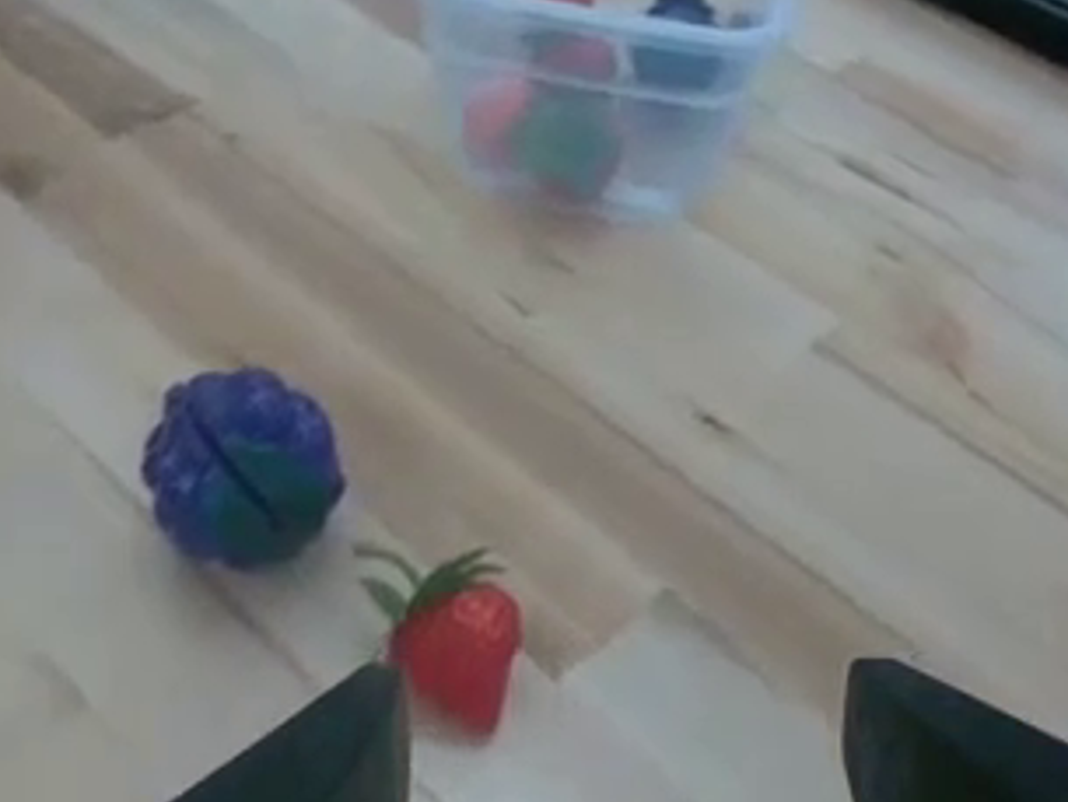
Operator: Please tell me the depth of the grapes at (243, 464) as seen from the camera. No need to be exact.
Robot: Approximately 27 centimeters.
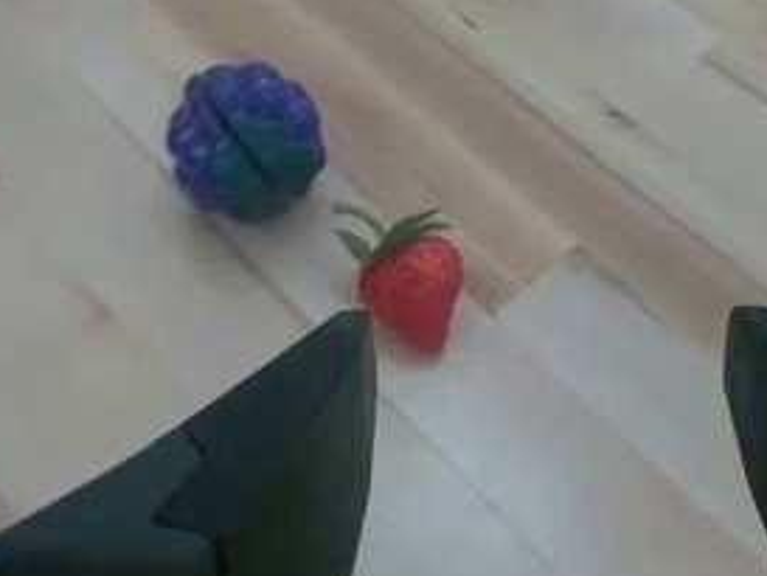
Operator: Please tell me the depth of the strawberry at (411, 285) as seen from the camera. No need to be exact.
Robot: Approximately 27 centimeters.
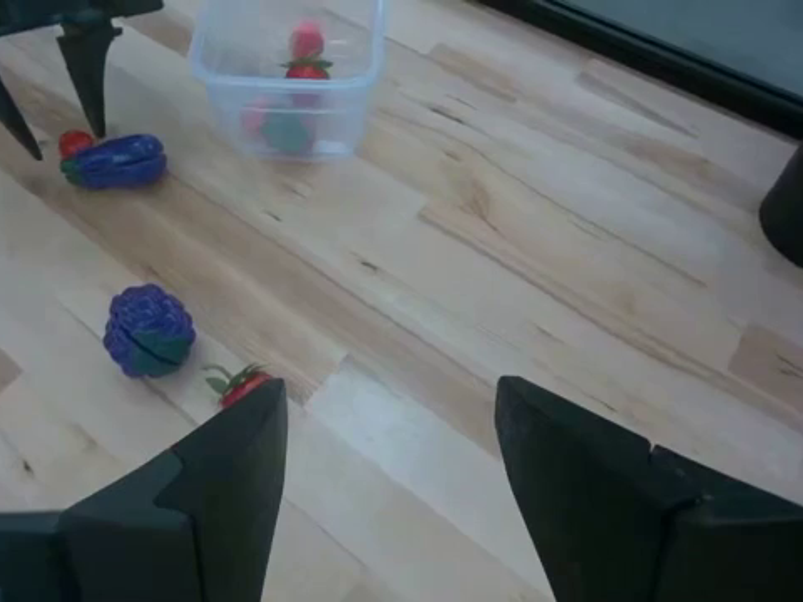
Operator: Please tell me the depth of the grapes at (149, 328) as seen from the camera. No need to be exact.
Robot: Approximately 29 centimeters.
